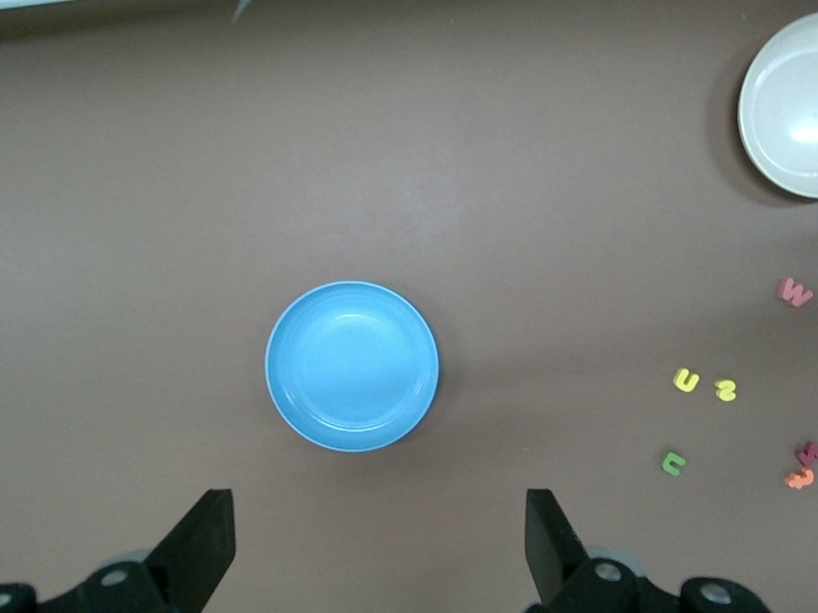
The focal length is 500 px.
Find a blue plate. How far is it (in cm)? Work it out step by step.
Position in the image: (350, 367)
Edge pixels: (266, 366), (437, 366)
Size in the image = 437 - 266 = 171 px
Actual size ≈ 19.6 cm
Depth = focal length · actual size / size in the image = 500 · 19.6 / 171 = 57.3 cm
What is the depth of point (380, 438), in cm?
57.6
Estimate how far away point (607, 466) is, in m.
0.594
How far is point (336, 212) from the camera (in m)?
0.572
